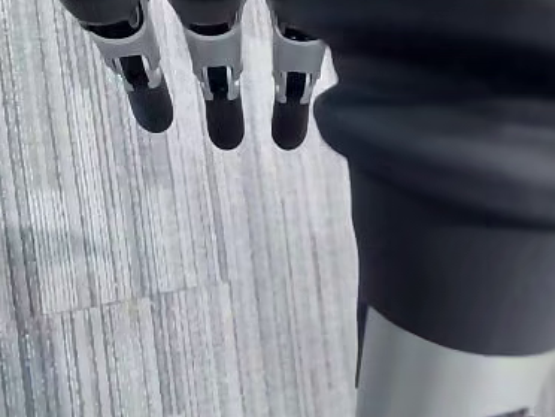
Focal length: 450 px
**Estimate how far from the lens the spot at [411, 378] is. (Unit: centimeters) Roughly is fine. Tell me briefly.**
The spot at [411, 378] sits about 7 centimetres away.

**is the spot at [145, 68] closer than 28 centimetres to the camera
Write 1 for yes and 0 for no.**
1

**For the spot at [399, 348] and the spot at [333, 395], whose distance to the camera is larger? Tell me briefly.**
It's the spot at [333, 395].

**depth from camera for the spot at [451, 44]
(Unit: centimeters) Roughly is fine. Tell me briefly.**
I'd say 5 centimetres.

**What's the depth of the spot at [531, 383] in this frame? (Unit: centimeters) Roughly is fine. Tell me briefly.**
Depth: 7 centimetres.

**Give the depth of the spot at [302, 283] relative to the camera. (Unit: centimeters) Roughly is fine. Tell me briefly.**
Its depth is about 57 centimetres.

